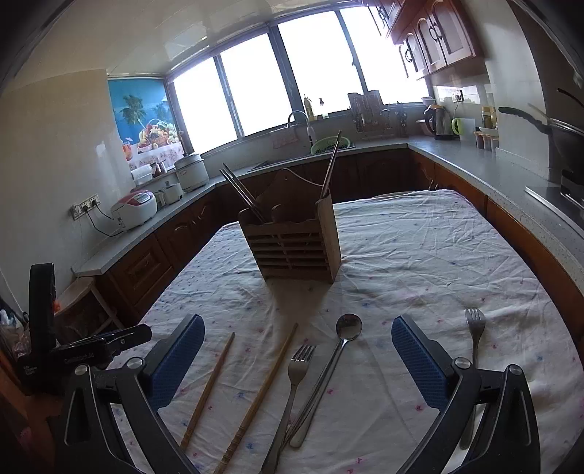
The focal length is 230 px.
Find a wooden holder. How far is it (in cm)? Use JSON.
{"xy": [299, 244], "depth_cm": 36.0}
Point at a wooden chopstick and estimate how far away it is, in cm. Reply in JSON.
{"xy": [199, 407], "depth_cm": 21.8}
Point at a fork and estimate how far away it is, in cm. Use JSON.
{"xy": [299, 364], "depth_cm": 25.0}
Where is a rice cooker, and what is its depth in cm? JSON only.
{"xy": [134, 208], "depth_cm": 111.0}
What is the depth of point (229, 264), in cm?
52.9
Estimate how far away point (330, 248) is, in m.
0.362
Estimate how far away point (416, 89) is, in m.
1.473
